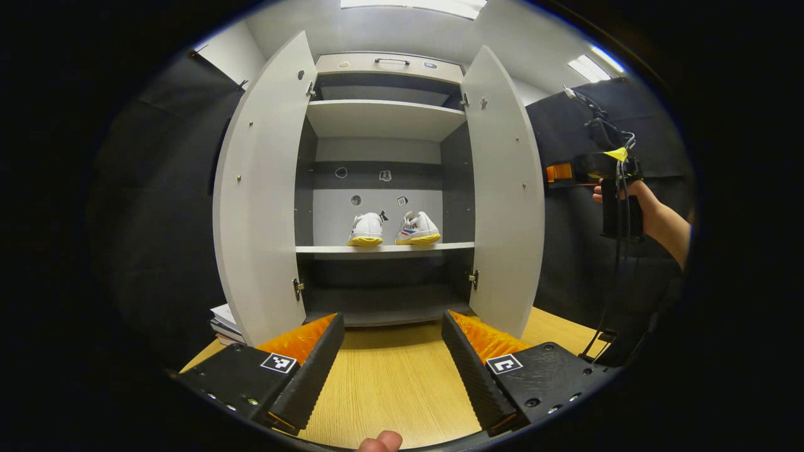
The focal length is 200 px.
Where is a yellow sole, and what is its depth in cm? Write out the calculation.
Position in the image: (361, 240)
Edges: (348, 241), (382, 241)
Size in the image = 382 - 348 = 34 px
True size: about 7.5 cm
Depth = focal length * true size / size in the image = 200 * 7.5 / 34 = 44.1 cm
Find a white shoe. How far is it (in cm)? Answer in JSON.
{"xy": [419, 233], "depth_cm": 41.5}
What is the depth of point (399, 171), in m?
0.713
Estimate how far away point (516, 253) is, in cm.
33.6
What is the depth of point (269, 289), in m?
0.266
